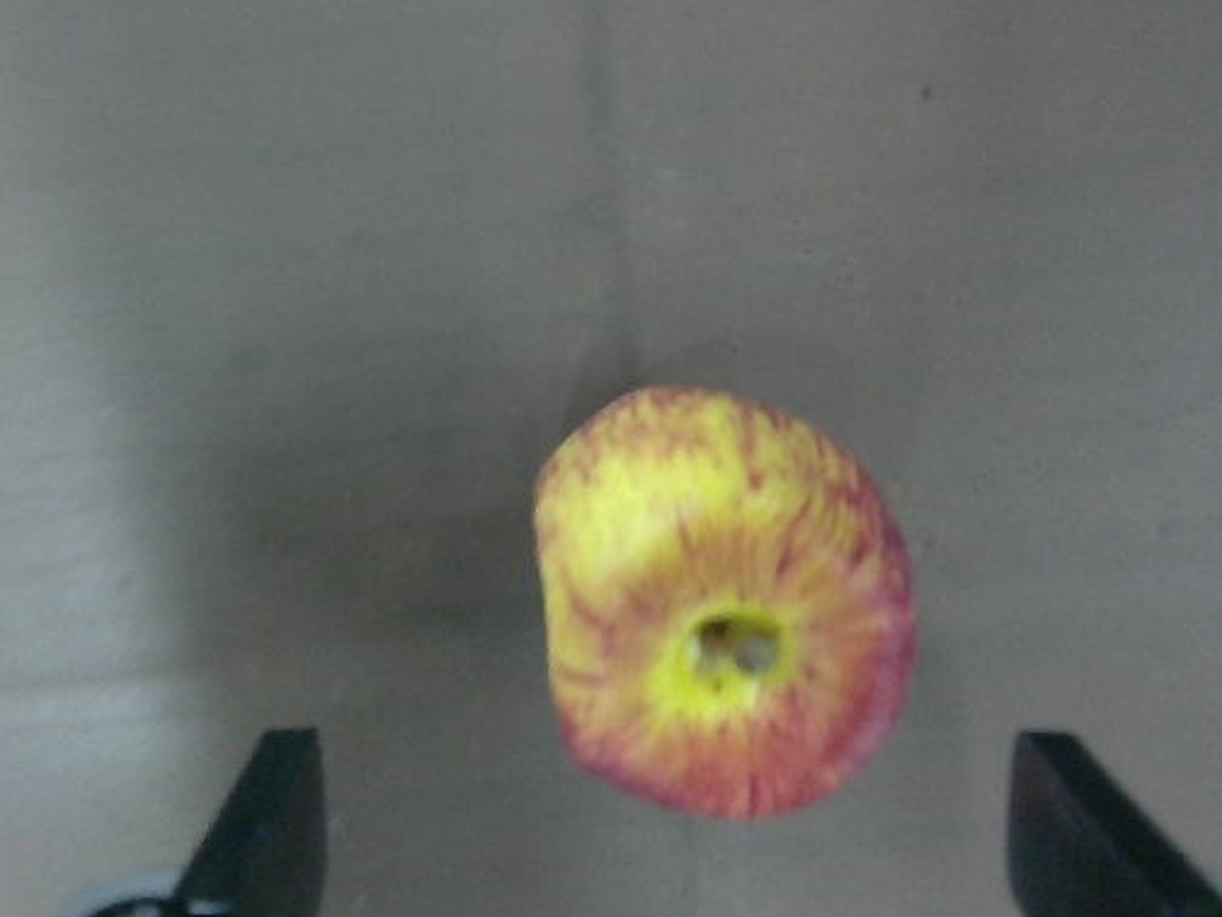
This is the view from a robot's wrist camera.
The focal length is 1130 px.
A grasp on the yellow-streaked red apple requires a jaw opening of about five centimetres.
